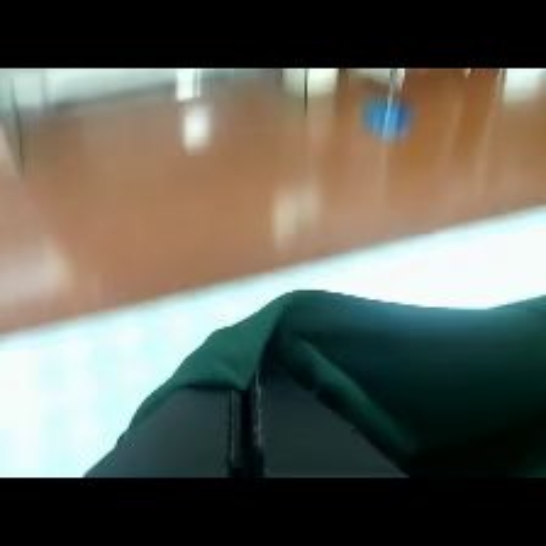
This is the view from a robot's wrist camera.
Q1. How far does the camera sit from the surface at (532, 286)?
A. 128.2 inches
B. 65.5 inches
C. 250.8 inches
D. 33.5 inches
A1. D

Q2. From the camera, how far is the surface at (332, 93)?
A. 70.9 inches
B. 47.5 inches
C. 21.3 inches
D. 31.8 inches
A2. B

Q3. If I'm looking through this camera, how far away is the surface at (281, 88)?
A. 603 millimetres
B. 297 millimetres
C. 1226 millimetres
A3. C

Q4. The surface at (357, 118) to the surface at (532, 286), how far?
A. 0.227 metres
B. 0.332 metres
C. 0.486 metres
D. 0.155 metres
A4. C

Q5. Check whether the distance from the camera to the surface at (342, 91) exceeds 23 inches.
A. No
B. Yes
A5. B

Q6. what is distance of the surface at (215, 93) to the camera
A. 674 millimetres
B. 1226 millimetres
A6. B

